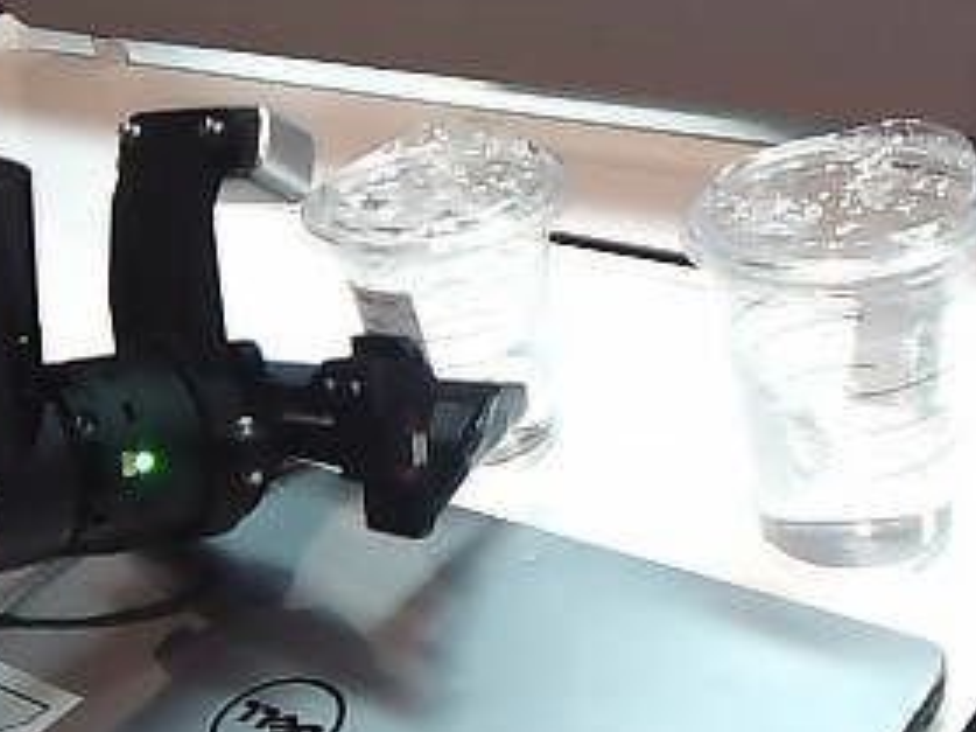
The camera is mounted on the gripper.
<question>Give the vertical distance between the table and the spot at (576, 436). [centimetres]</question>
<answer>0.0</answer>
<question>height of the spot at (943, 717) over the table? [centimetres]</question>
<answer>0.0</answer>
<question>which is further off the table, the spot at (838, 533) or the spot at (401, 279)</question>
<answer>spot at (401, 279)</answer>
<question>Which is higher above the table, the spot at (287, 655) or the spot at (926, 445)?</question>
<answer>spot at (926, 445)</answer>
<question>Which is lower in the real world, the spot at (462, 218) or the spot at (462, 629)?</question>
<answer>spot at (462, 629)</answer>
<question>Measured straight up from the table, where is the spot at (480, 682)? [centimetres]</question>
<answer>2.0</answer>
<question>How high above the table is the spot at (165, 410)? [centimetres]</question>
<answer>10.1</answer>
